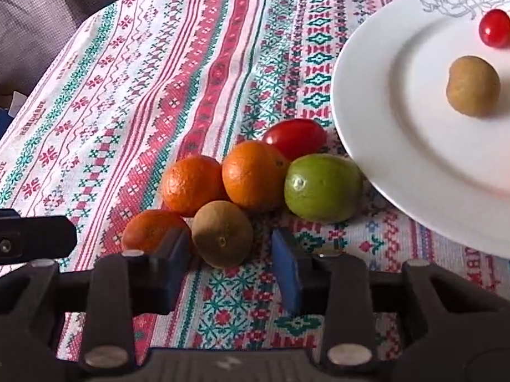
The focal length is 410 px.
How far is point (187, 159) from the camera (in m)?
0.191
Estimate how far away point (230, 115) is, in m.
0.240
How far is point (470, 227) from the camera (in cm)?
13.0
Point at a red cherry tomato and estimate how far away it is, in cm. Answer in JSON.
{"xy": [496, 29], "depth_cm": 18.8}
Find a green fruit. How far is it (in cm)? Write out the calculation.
Position in the image: (323, 184)
Edges: (284, 184), (361, 191)
Size in the image = √((361 − 284)² + (191 − 184)²) = 77 px
True size ≈ 3.1 cm
Depth = focal length × true size / size in the image = 410 × 3.1 / 77 = 16.5 cm
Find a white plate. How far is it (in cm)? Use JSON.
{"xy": [456, 172], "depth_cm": 15.7}
